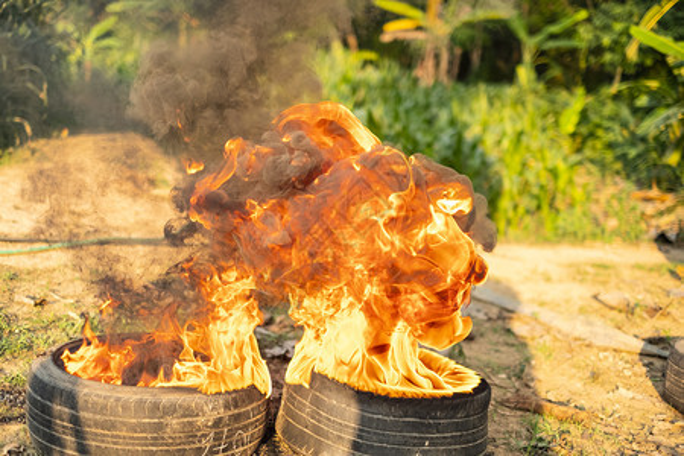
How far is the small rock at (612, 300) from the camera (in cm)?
690.8
